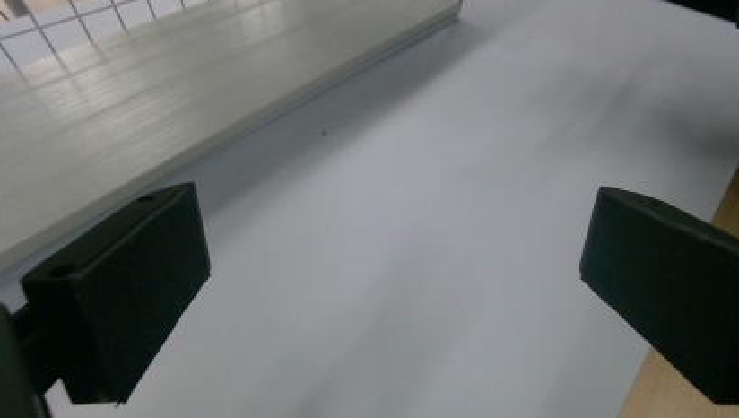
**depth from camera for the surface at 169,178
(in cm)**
It's 22.0 centimeters away.

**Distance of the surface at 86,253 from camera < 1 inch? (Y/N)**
N

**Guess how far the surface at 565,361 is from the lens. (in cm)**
Maybe 17.1 centimeters.

